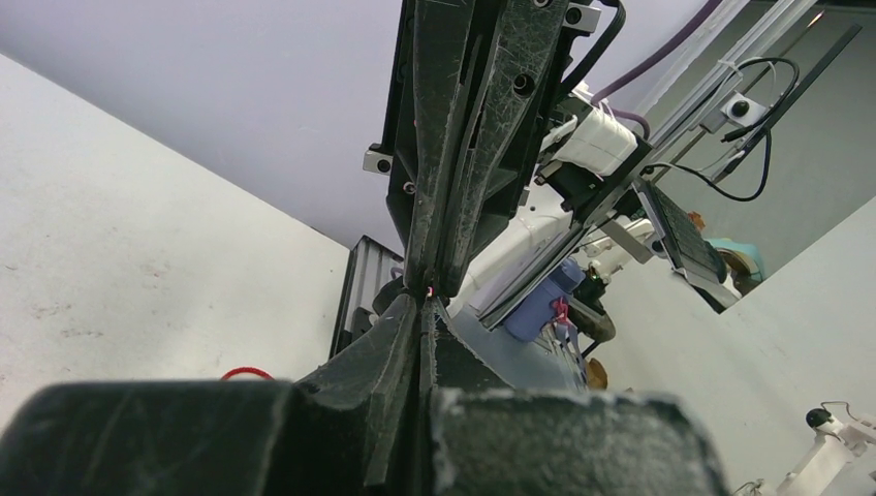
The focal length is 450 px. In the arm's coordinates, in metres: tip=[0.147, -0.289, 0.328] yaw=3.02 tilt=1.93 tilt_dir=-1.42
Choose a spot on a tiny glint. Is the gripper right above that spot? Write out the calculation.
Tiny glint: at (429, 291)
Where the gripper would land: (420, 304)
Error right in the picture: about -0.001 m
Error up in the picture: about -0.002 m
Picture right, in the arm's axes = (cos(yaw), sin(yaw)) = (cos(3.02), sin(3.02)) = (-0.993, 0.121)
Picture up, in the arm's axes = (-sin(yaw), cos(yaw)) = (-0.121, -0.993)
Move = error right * picture right + error up * picture up = -0.001 * (-0.993, 0.121) + (-0.002) * (-0.121, -0.993) = (0.001, 0.002) m
Goal = tip + move = (0.147, -0.289) + (0.001, 0.002) = (0.148, -0.287) m
Distance to move = sqrt(0.001^2 + 0.002^2) = 0.002 m
Lined up (within 0.02 m)? 0.002 < 0.02, so yes
